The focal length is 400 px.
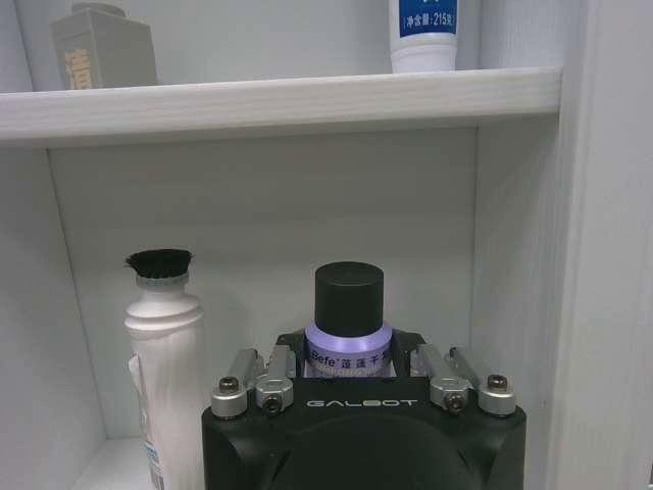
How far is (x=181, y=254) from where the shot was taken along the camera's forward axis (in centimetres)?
20.9

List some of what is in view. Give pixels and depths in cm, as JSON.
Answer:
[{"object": "shampoo", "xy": [348, 327], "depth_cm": 19.7}]

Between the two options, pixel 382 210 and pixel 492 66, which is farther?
pixel 382 210

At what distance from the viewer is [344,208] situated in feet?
0.859

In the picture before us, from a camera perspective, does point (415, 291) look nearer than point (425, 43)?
No

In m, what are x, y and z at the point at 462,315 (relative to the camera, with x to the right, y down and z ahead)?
(0.093, 0.046, 0.279)

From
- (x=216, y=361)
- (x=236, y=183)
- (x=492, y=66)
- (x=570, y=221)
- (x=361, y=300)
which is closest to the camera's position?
(x=570, y=221)

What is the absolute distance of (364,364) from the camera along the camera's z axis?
0.196 m

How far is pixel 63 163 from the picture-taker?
24.8 cm

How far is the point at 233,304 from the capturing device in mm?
274

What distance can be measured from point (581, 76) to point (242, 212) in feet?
0.630

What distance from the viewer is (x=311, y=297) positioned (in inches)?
10.84

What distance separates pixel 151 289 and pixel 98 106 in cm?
8.9

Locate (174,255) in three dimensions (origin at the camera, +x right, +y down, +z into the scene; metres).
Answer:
(-0.080, 0.003, 0.208)

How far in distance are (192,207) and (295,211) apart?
2.62 inches

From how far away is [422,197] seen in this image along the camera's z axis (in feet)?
0.856

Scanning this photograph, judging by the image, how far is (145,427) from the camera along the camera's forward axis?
212 mm

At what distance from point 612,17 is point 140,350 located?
9.56 inches
